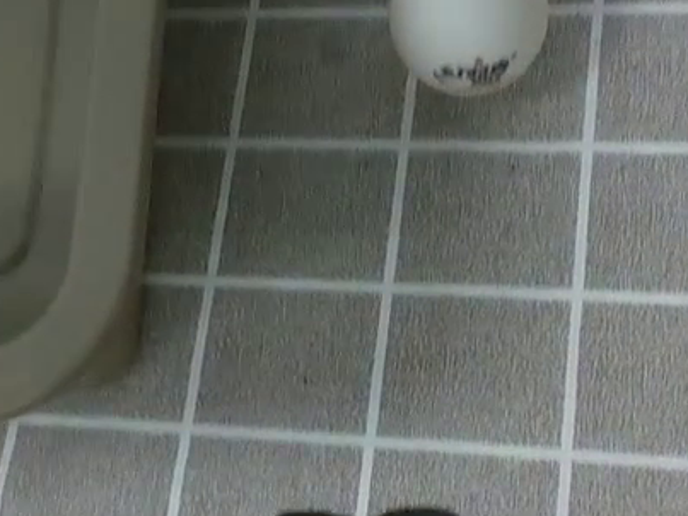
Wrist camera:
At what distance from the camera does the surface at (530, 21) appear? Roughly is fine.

approx. 40 cm

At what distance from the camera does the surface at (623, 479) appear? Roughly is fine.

approx. 38 cm

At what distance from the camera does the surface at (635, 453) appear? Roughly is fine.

approx. 38 cm

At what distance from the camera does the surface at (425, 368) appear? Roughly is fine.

approx. 41 cm

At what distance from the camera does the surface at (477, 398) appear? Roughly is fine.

approx. 40 cm

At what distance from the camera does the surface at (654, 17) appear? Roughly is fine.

approx. 43 cm

